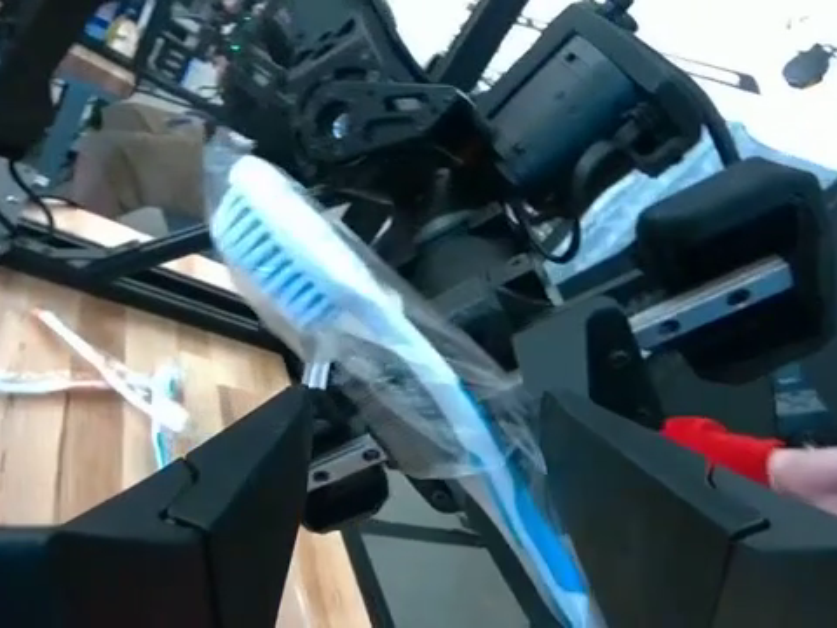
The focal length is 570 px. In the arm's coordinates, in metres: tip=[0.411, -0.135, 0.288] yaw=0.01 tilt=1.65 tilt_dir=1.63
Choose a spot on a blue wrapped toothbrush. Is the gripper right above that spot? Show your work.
Blue wrapped toothbrush: at (370, 377)
Where the gripper would land: (419, 426)
Error right in the picture ≈ -0.014 m
Error up in the picture ≈ -0.006 m (measured parallel to the ground, though from here the point appears above the landing spot)
Picture right, in the arm's axes = (cos(yaw), sin(yaw)) = (cos(0.01), sin(0.01)) = (1.000, 0.010)
Picture up, in the arm's axes = (-sin(yaw), cos(yaw)) = (-0.010, 1.000)
Move = error right × picture right + error up × picture up = -0.014 × (1.000, 0.010) + (-0.006) × (-0.010, 1.000) = (-0.014, -0.006) m
Target = tip + move = (0.411, -0.135) + (-0.014, -0.006) = (0.397, -0.141) m
Distance to move = √((-0.014)² + (-0.006)²) = 0.015 m
Lined up (within 0.02 m)? 0.015 < 0.02, so yes
